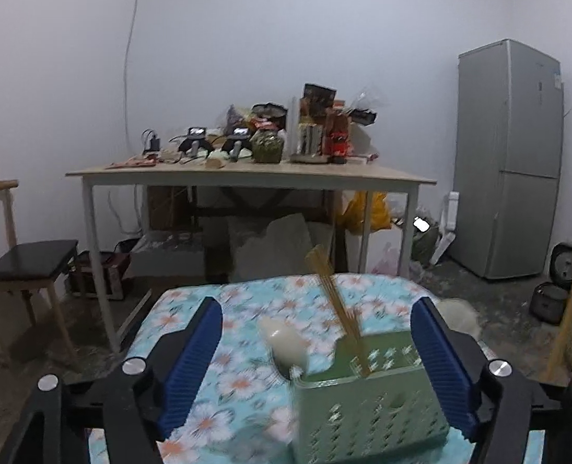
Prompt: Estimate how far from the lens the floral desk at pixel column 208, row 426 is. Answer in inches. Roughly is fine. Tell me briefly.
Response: Maybe 13 inches.

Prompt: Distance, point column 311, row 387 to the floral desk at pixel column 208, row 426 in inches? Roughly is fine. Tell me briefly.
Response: They're about 7 inches apart.

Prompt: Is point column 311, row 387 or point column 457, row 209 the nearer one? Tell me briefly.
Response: Point column 311, row 387, by the look of it.

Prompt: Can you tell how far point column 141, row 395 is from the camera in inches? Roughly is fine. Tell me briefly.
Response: The depth is 3 inches.

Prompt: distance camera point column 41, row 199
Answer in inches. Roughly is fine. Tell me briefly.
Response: 50 inches or so.

